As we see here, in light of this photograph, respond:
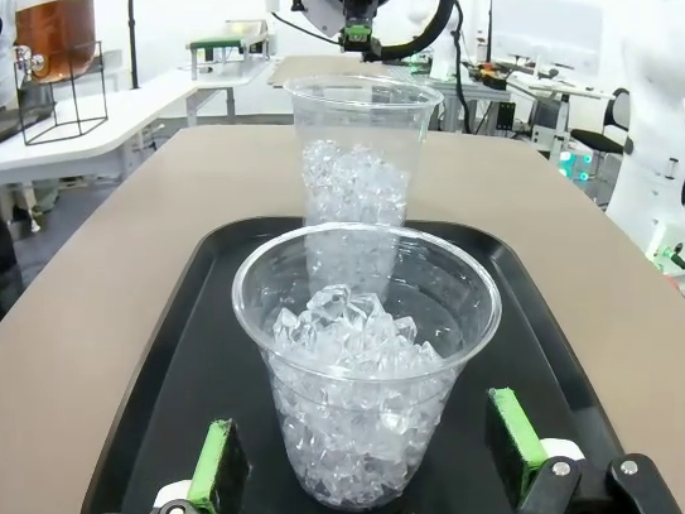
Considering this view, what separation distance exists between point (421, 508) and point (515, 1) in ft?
8.098

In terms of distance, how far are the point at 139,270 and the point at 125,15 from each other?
12.462 feet

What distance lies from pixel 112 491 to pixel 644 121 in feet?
2.459

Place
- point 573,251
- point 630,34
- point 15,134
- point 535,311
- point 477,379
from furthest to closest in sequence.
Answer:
point 15,134, point 630,34, point 573,251, point 535,311, point 477,379

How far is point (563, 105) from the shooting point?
85.15 inches

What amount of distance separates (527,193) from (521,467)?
488 mm

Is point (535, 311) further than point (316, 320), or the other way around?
point (535, 311)

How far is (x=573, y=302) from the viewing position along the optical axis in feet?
1.103

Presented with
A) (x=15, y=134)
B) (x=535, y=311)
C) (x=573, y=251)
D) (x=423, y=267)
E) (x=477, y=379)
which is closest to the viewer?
(x=423, y=267)

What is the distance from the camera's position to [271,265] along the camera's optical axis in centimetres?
17.2

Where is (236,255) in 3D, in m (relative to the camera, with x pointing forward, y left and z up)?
(0.369, 0.088, 0.002)

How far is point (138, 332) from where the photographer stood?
0.930 ft

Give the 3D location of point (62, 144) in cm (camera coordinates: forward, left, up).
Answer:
(68.7, 49.4, 20.6)

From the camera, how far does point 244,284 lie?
0.503 ft

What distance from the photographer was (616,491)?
0.270 ft

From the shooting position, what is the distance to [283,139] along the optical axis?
660 millimetres

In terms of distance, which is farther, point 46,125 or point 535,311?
point 46,125

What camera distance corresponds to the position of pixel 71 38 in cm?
66.5

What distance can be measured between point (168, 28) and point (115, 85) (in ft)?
2.412

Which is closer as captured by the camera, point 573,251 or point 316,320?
point 316,320

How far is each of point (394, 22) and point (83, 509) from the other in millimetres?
3410

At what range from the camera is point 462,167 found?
58.9 cm

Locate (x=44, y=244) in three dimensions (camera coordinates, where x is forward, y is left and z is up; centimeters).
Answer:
(224.4, 171.4, 10.1)
